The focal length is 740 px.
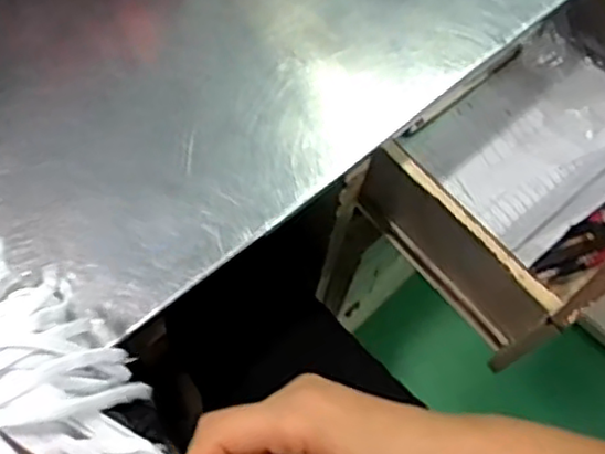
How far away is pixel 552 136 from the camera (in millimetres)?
667

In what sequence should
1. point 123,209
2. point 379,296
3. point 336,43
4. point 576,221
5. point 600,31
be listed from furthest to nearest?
point 379,296, point 600,31, point 576,221, point 336,43, point 123,209

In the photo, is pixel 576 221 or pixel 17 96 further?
pixel 576 221

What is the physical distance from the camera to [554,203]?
2.143ft

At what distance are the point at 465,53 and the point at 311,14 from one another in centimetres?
11.5

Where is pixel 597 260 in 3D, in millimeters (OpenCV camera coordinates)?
(246, 27, 664)

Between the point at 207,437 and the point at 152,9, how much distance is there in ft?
1.159

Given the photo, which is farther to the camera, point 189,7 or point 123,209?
point 189,7

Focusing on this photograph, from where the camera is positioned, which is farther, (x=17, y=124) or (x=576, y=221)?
(x=576, y=221)

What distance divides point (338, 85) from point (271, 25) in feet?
0.224

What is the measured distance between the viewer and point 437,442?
326 millimetres

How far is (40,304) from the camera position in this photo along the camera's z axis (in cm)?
31.3

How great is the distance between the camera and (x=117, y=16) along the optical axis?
551 millimetres

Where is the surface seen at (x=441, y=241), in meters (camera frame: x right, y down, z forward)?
(0.110, 0.011, 0.621)

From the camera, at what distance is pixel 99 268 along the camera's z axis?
0.465 metres

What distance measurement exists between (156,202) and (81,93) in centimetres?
10.5

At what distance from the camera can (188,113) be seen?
51.2cm

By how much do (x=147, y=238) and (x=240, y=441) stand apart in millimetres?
197

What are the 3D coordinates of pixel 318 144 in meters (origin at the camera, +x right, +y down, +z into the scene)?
(0.010, -0.057, 0.513)

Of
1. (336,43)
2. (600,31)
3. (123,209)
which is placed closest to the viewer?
(123,209)

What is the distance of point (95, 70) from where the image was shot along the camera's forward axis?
1.726 ft

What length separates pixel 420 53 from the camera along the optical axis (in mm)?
552

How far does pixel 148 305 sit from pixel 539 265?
0.365m
